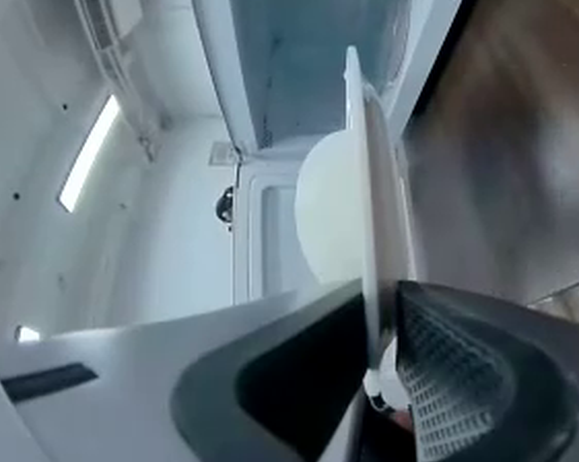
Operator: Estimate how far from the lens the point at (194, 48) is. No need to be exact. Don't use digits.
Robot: three hundred seventy-three centimetres
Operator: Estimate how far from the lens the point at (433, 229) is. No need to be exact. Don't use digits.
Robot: thirty-six centimetres
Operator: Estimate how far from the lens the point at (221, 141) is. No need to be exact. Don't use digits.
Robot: four hundred forty-seven centimetres
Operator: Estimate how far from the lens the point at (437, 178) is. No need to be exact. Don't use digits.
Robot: thirty-three centimetres
